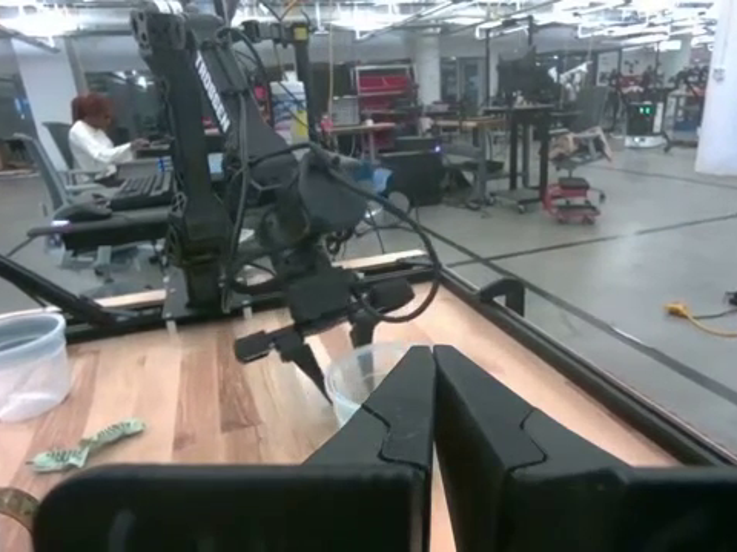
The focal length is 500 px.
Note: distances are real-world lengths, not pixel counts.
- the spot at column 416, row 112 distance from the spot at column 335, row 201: 4.68m.
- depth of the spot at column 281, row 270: 0.50m.
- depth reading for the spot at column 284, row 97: 1.45m.
